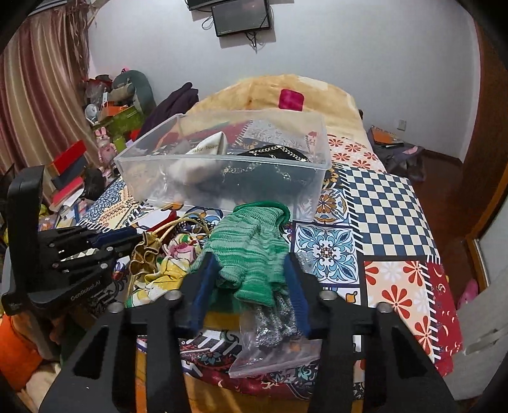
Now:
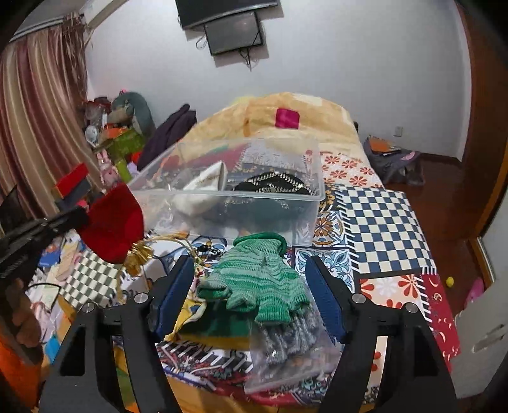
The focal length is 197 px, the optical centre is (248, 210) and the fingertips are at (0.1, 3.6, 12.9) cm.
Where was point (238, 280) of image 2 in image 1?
[224, 254]
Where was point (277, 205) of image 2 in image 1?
[278, 176]
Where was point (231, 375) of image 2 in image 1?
[221, 360]
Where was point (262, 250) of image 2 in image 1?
[258, 218]
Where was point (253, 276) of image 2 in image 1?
[240, 247]
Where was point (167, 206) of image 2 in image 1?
[161, 176]
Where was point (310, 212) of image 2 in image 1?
[313, 187]
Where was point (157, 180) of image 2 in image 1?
[154, 150]
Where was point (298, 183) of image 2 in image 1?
[301, 157]
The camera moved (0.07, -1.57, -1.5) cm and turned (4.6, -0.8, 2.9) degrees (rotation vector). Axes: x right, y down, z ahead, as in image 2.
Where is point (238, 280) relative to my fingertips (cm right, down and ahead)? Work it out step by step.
Same point in image 1: (224, 254)
Lens distortion: too large to triangulate
Estimated depth ≈ 13.6 cm
Right of the camera ≈ -0.7 cm
Down from the camera ≈ 5.0 cm
Offset = (right, down, depth) - fingertips = (-0.7, 5.0, 13.6) - (0.1, 3.6, 12.9) = (-0.8, 1.4, 0.7) cm
Between the fingers? maybe
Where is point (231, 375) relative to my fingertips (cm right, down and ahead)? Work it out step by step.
Same point in image 1: (221, 360)
Lens distortion: too large to triangulate
Estimated depth ≈ 11.9 cm
Right of the camera ≈ -1.3 cm
Down from the camera ≈ 13.6 cm
Offset = (right, down, depth) - fingertips = (-1.3, 13.6, 11.9) - (0.1, 3.6, 12.9) = (-1.4, 10.0, -1.0) cm
Between the fingers? no
